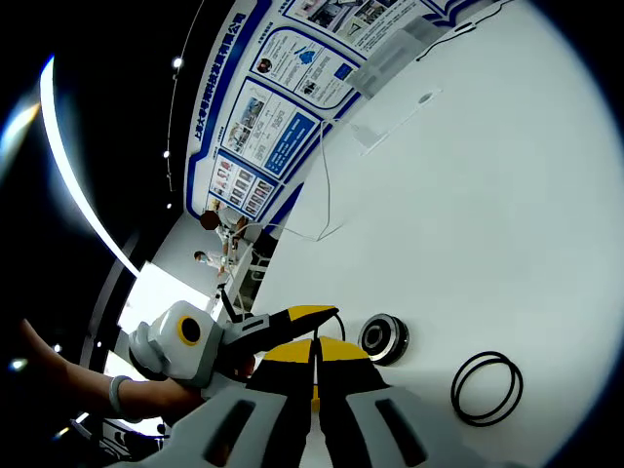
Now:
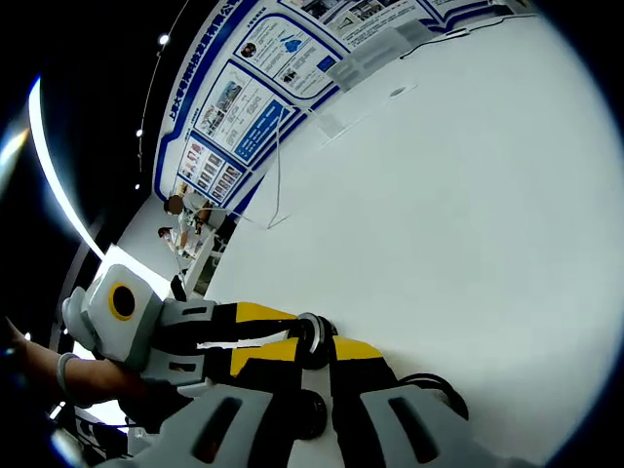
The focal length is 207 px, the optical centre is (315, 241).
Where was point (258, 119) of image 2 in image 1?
[285, 132]
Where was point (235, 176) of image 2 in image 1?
[267, 191]
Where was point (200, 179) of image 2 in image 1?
[232, 196]
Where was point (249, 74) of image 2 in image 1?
[268, 89]
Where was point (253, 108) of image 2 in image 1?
[277, 122]
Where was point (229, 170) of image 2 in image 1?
[261, 184]
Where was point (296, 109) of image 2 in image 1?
[321, 120]
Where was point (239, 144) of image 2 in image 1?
[268, 159]
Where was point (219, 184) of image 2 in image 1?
[252, 199]
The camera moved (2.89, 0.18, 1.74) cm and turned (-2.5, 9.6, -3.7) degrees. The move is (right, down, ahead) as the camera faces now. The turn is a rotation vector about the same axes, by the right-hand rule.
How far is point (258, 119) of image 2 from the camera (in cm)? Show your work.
In image 1: (285, 132)
Lens distortion: too large to triangulate
Estimated depth: about 205.0 cm
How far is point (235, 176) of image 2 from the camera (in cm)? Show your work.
In image 1: (267, 191)
Lens distortion: too large to triangulate
Estimated depth: about 283.8 cm
